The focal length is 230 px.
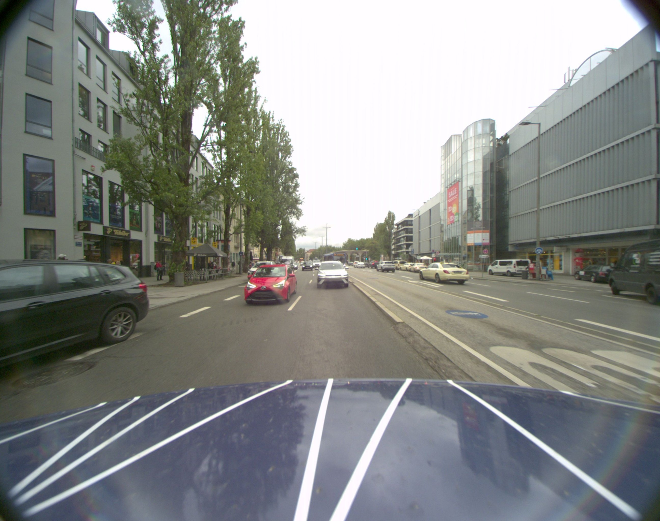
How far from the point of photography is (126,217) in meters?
19.6

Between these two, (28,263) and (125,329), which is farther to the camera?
(28,263)

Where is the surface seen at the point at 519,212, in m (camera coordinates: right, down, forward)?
(26.81, -7.24, 33.05)

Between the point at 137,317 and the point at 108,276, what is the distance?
3.38 ft

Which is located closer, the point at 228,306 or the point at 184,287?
the point at 228,306

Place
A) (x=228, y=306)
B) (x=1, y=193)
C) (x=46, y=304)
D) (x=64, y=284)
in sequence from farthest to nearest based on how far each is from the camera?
(x=1, y=193), (x=228, y=306), (x=64, y=284), (x=46, y=304)

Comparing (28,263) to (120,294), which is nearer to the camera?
(120,294)

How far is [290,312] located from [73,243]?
1702 centimetres

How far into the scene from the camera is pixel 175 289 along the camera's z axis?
1385 centimetres

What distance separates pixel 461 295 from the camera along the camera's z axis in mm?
12102

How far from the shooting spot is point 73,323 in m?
3.85

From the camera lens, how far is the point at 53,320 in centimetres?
356

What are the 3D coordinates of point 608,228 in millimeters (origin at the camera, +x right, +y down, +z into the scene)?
(25575, -3229, 21341)

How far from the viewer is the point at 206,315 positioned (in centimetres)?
760

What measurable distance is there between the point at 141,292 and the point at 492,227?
1654 inches

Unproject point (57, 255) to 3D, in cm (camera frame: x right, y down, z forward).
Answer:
(-1695, -47, 1434)

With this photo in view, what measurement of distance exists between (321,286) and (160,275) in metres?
14.6

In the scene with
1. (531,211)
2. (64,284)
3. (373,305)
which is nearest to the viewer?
(64,284)

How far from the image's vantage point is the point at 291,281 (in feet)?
32.0

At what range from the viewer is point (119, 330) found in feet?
15.4

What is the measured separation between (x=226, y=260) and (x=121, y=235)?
26.6 feet

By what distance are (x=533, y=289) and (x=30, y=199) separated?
105 feet

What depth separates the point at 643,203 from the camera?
62.2 ft
